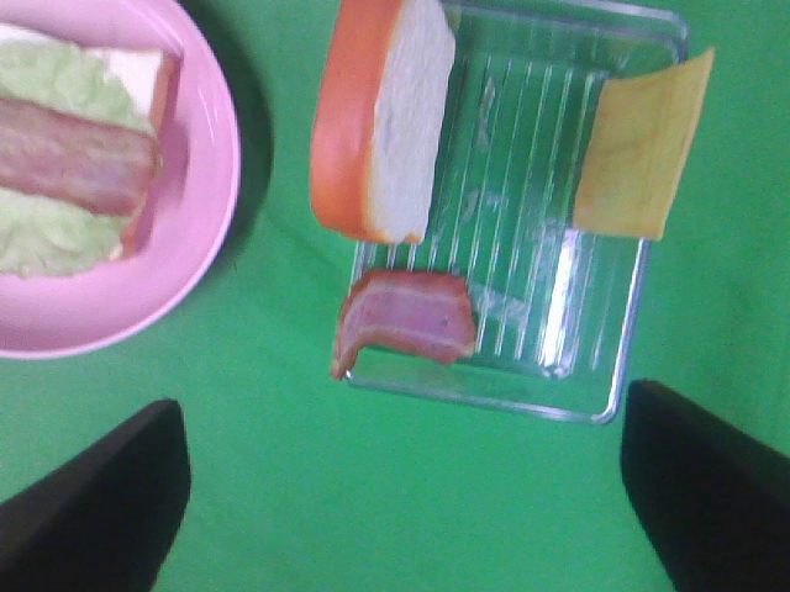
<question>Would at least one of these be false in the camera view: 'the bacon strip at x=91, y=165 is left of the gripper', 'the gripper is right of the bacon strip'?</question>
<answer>no</answer>
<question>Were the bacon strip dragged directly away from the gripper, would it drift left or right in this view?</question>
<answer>left</answer>
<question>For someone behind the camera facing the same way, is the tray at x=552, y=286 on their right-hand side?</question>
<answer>yes</answer>
